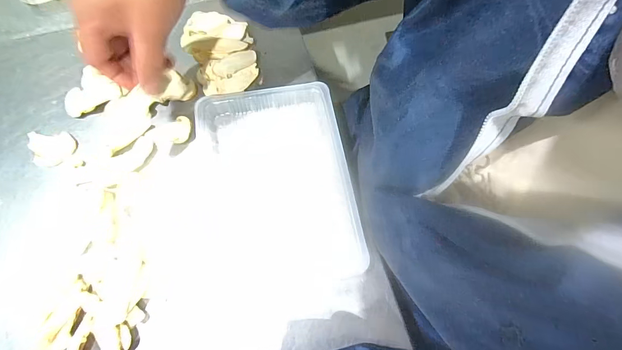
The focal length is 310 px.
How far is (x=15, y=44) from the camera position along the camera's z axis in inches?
15.47

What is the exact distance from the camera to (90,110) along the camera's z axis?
1.139 ft

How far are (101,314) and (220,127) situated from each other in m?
0.208

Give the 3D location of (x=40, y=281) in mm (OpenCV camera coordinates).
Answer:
(-247, 98, 287)

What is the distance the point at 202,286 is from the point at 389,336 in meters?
0.179

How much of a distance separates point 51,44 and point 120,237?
0.906 ft

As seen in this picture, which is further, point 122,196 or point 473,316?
point 122,196

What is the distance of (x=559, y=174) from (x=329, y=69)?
102.7 centimetres

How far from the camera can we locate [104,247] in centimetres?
30.0

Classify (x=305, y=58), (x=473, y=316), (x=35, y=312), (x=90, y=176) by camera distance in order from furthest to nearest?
(x=305, y=58)
(x=90, y=176)
(x=35, y=312)
(x=473, y=316)

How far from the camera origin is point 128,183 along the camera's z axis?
0.324 meters

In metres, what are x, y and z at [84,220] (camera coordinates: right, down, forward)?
(-0.221, 0.044, 0.308)

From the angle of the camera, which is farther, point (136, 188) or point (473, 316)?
point (136, 188)

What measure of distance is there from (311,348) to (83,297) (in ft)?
0.684

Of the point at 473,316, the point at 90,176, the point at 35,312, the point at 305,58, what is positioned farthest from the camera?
the point at 305,58

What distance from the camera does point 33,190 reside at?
0.321m

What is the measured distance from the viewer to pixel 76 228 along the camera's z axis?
0.305 metres

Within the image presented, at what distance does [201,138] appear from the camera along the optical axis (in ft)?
1.141

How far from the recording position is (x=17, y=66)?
0.379m

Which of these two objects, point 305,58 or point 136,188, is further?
point 305,58

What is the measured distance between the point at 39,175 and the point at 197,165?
159 millimetres

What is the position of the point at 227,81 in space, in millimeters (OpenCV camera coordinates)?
(-96, -107, 360)

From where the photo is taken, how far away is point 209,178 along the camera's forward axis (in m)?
0.343
